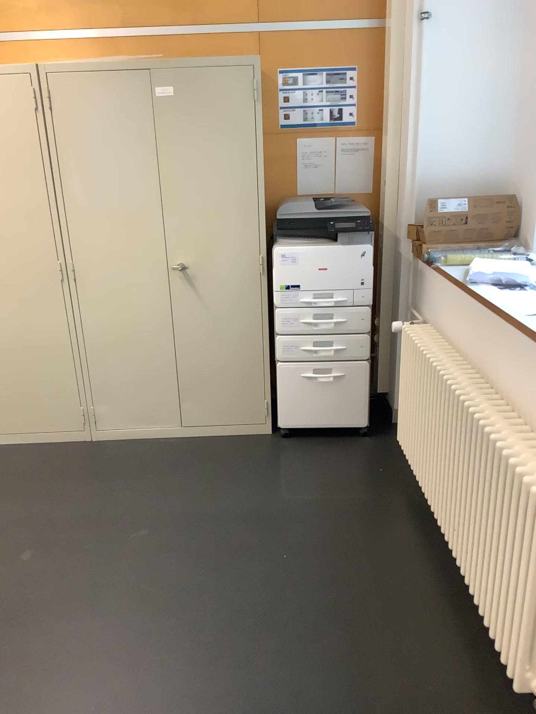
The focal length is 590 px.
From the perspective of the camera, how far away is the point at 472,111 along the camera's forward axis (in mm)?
2873

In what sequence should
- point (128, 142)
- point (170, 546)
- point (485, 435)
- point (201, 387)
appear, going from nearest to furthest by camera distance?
point (485, 435)
point (170, 546)
point (128, 142)
point (201, 387)

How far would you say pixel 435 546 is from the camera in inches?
91.3

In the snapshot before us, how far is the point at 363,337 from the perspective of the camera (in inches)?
120

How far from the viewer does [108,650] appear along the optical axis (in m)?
1.89

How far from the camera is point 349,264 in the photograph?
116 inches

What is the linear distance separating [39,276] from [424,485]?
210 cm

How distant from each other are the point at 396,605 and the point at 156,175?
2.13 meters

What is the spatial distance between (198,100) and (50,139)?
72 cm

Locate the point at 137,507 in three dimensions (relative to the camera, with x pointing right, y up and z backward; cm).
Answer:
(-58, -71, -265)

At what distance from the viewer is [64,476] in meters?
2.93

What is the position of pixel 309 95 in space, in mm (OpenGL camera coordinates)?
(232, 1370, -3197)

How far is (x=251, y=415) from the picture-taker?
10.8ft

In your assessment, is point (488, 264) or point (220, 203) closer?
point (488, 264)

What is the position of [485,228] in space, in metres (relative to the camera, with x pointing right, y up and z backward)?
(1.06, 0.58, -2.86)

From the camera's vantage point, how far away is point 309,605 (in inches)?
80.4

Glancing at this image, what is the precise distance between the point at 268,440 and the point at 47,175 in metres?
1.73

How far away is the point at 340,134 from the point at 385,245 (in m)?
0.67

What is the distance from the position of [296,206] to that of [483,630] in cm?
217

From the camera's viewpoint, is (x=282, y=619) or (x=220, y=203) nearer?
(x=282, y=619)

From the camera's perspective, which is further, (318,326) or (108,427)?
(108,427)

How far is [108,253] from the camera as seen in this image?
2973mm

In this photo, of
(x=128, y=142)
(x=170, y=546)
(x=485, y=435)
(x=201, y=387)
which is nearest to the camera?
(x=485, y=435)
